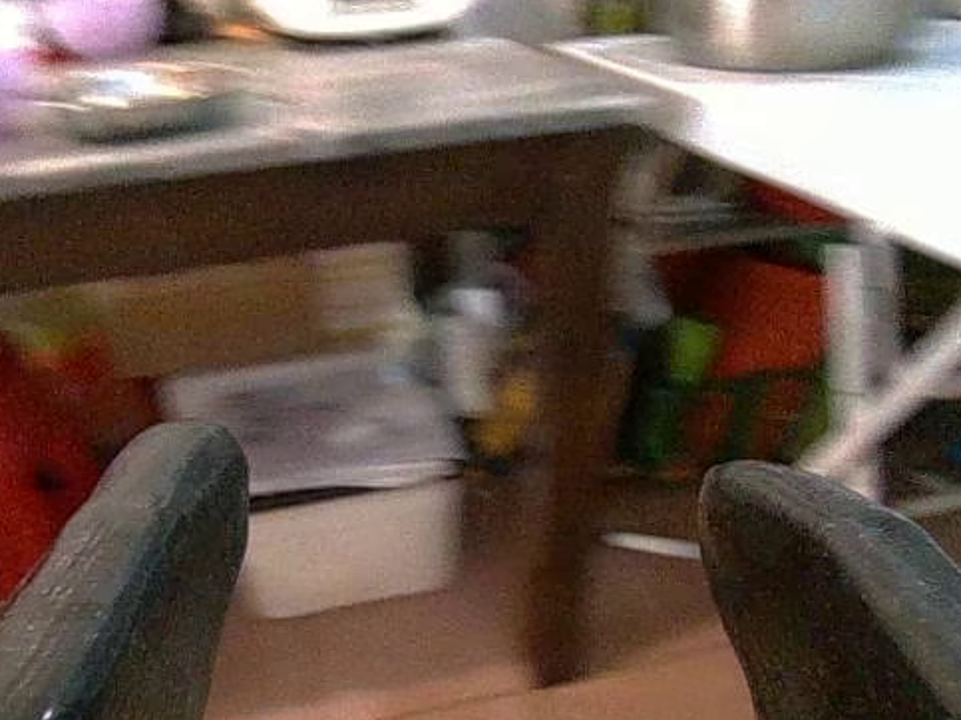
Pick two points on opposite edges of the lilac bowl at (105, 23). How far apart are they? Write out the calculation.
True span ≈ 14.9 cm
Endpoints: (38, 23), (164, 23)
Span in the image = 164 - 38 = 126 px
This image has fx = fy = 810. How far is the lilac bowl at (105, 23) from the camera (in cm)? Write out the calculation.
Depth = focal length × true span / span in the image = 810 × 14.9 / 126 = 95.8 cm
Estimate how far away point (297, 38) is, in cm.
98.9
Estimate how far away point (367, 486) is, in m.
1.073
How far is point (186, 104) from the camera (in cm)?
60.6
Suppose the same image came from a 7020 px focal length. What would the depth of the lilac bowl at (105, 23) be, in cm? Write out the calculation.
Depth = focal length × true span / span in the image = 7020 × 14.9 / 126 = 830.1 cm
